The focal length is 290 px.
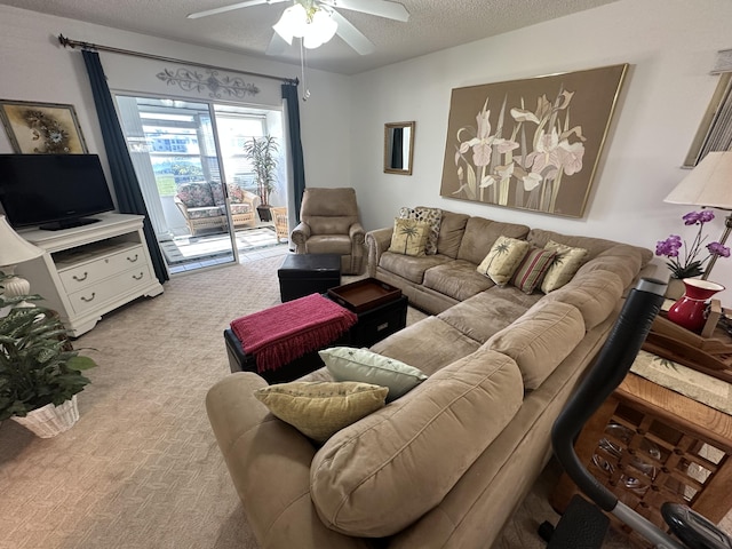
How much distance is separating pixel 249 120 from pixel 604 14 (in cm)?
561

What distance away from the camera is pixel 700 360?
3.83ft

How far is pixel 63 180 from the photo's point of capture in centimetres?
249

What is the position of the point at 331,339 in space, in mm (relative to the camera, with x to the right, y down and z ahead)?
(-219, 406, 1851)

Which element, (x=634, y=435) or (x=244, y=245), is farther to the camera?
(x=244, y=245)

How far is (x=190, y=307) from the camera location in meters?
2.95

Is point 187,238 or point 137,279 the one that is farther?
point 187,238

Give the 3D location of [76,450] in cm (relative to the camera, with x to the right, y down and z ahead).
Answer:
(-152, 92, 155)

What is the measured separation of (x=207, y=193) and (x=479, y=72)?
3975mm

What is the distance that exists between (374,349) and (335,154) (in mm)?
3802

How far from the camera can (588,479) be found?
24.2 inches

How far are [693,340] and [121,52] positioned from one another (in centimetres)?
458

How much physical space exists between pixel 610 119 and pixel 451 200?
4.91 ft

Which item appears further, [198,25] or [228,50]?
[228,50]

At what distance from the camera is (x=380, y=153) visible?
4.17 meters

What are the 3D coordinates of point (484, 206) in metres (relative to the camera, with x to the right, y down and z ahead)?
(1.25, -0.72, 3.11)

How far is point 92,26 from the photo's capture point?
8.57 feet

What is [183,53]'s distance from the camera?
3.11 meters

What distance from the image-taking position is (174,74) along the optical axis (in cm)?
312

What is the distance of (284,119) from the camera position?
157 inches

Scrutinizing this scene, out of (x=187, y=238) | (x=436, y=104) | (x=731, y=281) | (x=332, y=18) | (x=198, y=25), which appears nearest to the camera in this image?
(x=332, y=18)

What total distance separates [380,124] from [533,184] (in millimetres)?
2282

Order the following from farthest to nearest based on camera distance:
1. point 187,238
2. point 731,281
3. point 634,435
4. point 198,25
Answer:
1. point 187,238
2. point 198,25
3. point 731,281
4. point 634,435
